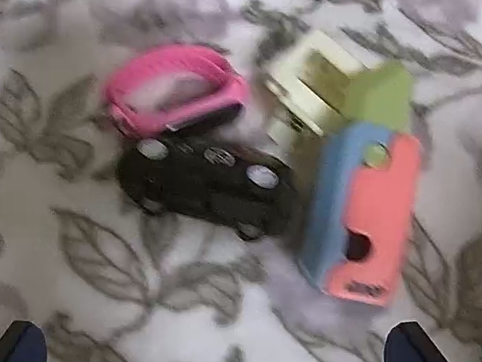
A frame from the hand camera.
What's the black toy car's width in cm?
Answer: 3.3 cm
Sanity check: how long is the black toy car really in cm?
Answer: 7.3 cm
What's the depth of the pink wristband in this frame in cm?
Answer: 20.3 cm
